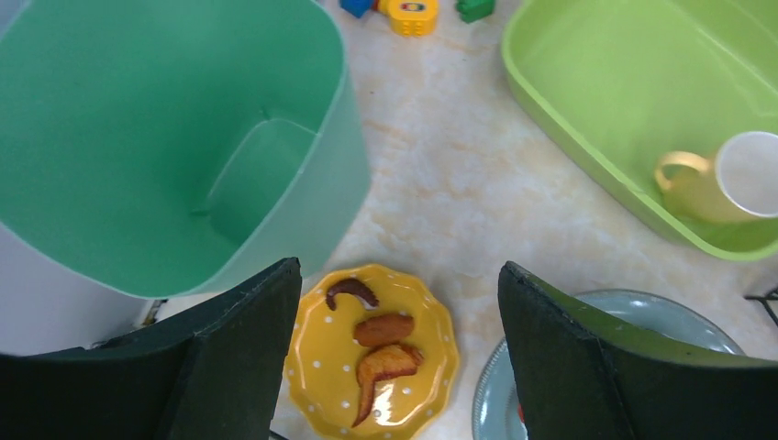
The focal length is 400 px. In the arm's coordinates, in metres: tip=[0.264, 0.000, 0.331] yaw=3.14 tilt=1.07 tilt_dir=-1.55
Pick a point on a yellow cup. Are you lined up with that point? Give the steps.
Yellow cup: at (719, 190)
Where the gripper would land if it went straight down: (406, 290)
Gap right in the picture ~ 0.288 m
Gap up in the picture ~ 0.086 m
Picture right, in the arm's axes = (cos(yaw), sin(yaw)) = (cos(3.14), sin(3.14)) = (-1.000, 0.002)
Picture up, in the arm's axes = (-sin(yaw), cos(yaw)) = (-0.002, -1.000)
Move = gap right * picture right + gap up * picture up = 0.288 * (-1.000, 0.002) + 0.086 * (-0.002, -1.000) = (-0.288, -0.085) m
Target = tip + move = (0.264, 0.000) + (-0.288, -0.085) = (-0.024, -0.085) m
Length of the move = sqrt((-0.288)**2 + (-0.085)**2) = 0.300 m
Lined up (within 0.02 m)? 0.300 >= 0.02, so no
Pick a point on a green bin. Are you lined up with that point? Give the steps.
Green bin: at (184, 171)
Where the gripper would land if it went straight down: (406, 290)
Gap right in the picture ~ -0.245 m
Gap up in the picture ~ 0.130 m
Picture right, in the arm's axes = (cos(yaw), sin(yaw)) = (cos(3.14), sin(3.14)) = (-1.000, 0.002)
Picture up, in the arm's axes = (-sin(yaw), cos(yaw)) = (-0.002, -1.000)
Move = gap right * picture right + gap up * picture up = -0.245 * (-1.000, 0.002) + 0.130 * (-0.002, -1.000) = (0.245, -0.130) m
Target = tip + move = (0.264, 0.000) + (0.245, -0.130) = (0.509, -0.130) m
Length of the move = sqrt(0.245**2 + (-0.130)**2) = 0.277 m
Lined up (within 0.02 m)? 0.277 >= 0.02, so no
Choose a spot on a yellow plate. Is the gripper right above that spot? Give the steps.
Yellow plate: at (325, 350)
Where the gripper would land if it went straight down: (406, 290)
Gap right in the picture ~ -0.092 m
Gap up in the picture ~ -0.067 m
Picture right, in the arm's axes = (cos(yaw), sin(yaw)) = (cos(3.14), sin(3.14)) = (-1.000, 0.002)
Picture up, in the arm's axes = (-sin(yaw), cos(yaw)) = (-0.002, -1.000)
Move = gap right * picture right + gap up * picture up = -0.092 * (-1.000, 0.002) + (-0.067) * (-0.002, -1.000) = (0.092, 0.067) m
Target = tip + move = (0.264, 0.000) + (0.092, 0.067) = (0.356, 0.067) m
Length of the move = sqrt(0.092**2 + 0.067**2) = 0.114 m
Lined up (within 0.02 m)? 0.114 >= 0.02, so no
